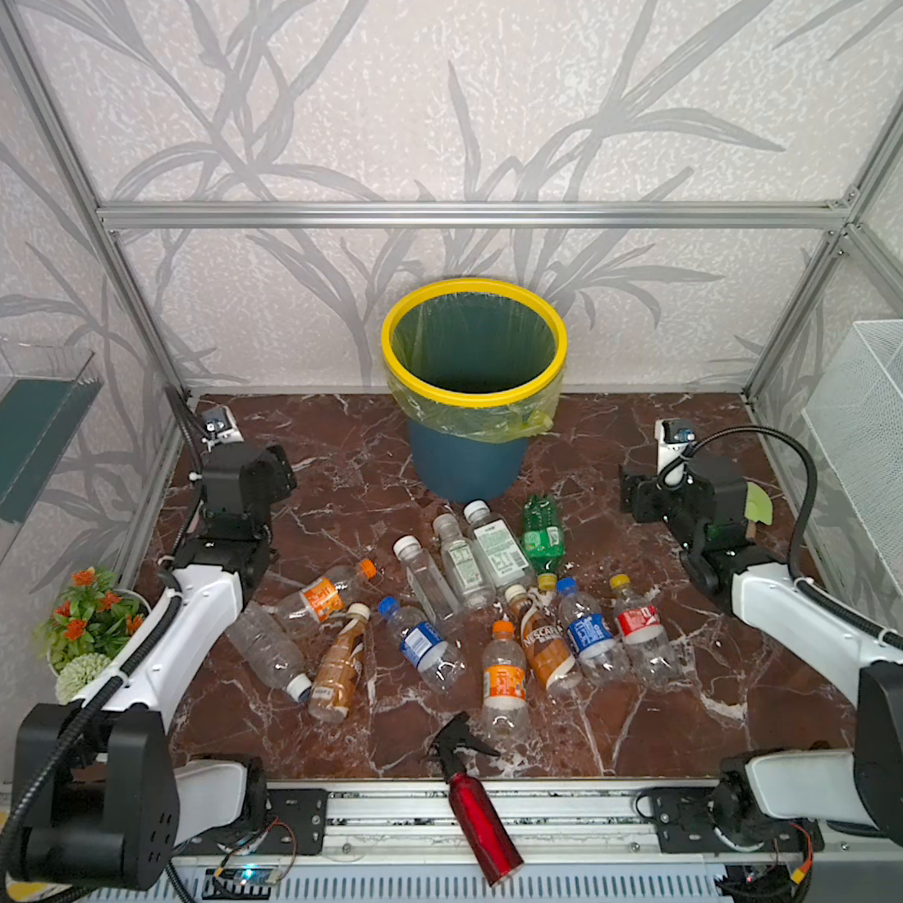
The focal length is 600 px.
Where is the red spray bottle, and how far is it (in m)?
(475, 816), 0.729 m
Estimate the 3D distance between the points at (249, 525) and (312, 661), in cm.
33.1
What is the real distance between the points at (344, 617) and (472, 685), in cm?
21.5
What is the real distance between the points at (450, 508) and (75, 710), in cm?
68.8
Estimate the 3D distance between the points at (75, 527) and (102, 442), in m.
0.155
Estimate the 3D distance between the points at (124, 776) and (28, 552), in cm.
56.4
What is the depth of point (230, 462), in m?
0.645
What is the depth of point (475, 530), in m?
0.987
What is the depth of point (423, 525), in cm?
103.8
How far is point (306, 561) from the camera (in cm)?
99.6
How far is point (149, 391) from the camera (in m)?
1.193
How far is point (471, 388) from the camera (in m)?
0.830
